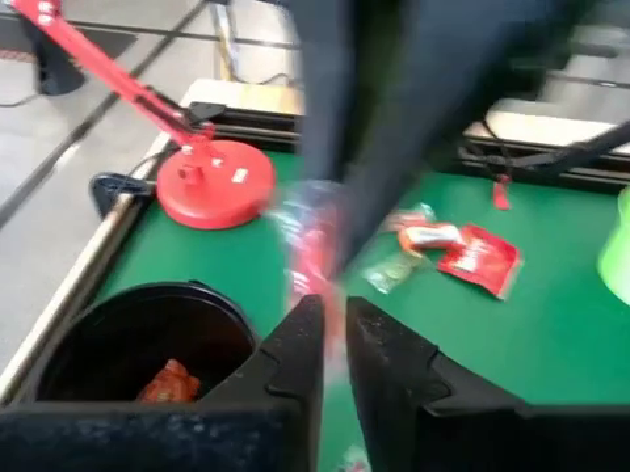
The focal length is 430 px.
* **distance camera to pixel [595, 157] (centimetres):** 54.9
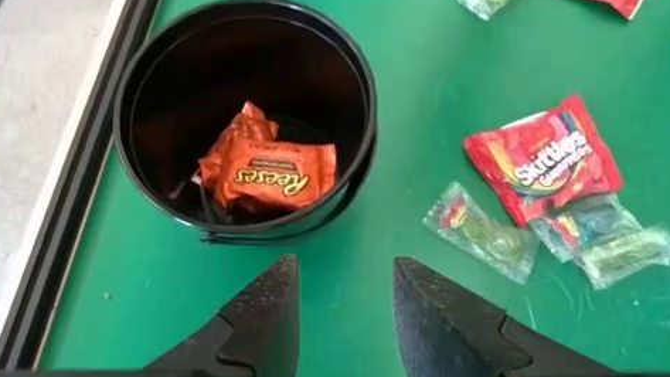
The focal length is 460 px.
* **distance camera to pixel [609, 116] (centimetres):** 37.9
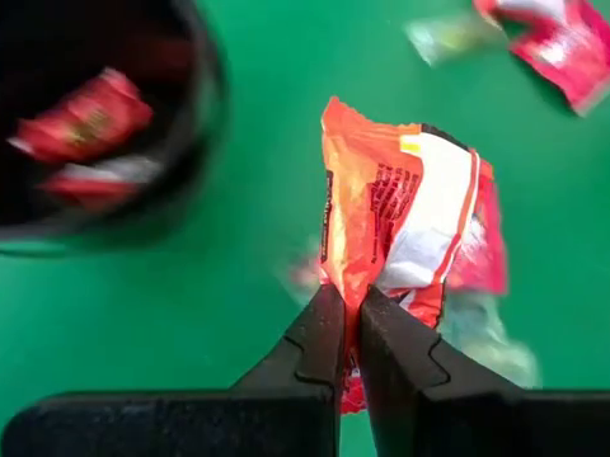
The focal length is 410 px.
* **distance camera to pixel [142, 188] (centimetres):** 15.6
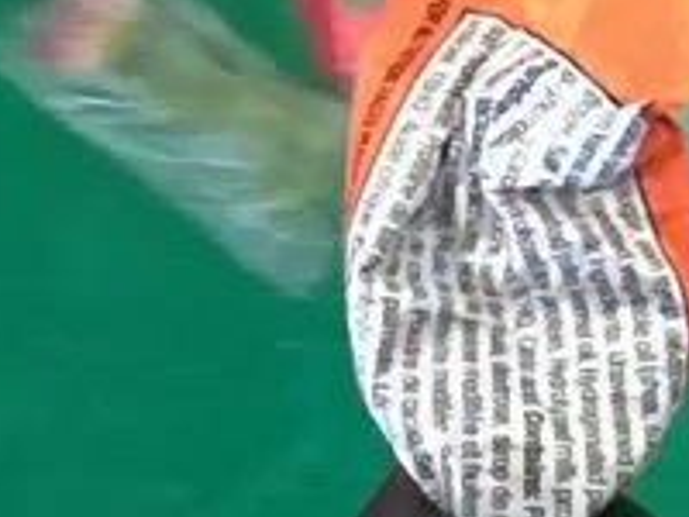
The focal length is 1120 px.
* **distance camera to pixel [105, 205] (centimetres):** 23.0
